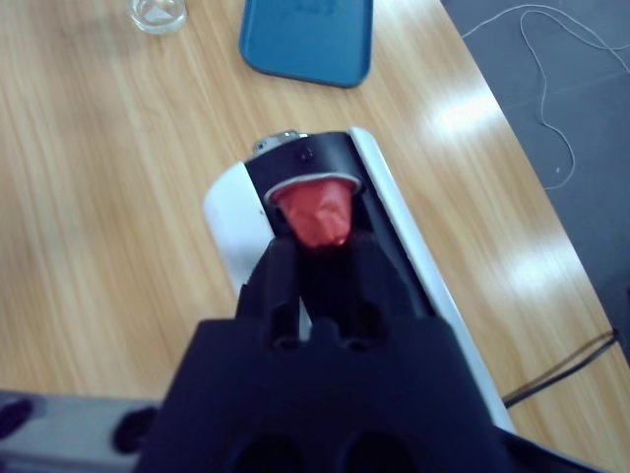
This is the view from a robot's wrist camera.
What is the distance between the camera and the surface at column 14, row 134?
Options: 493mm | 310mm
310mm
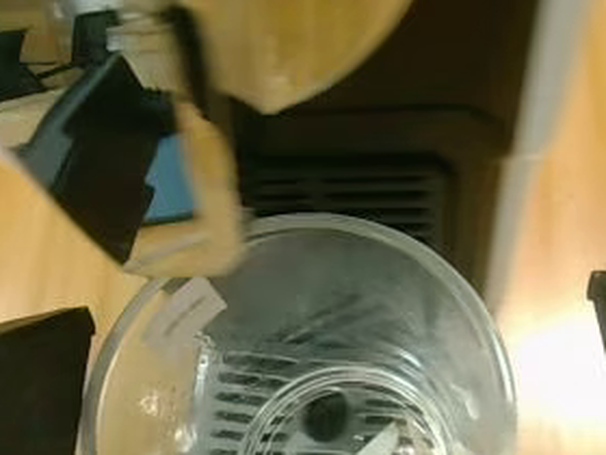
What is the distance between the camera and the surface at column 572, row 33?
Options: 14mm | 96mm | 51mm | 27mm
96mm
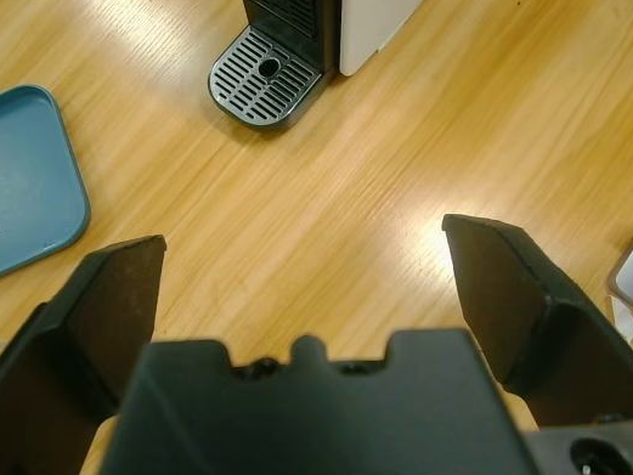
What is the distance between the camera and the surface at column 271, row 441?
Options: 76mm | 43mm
43mm
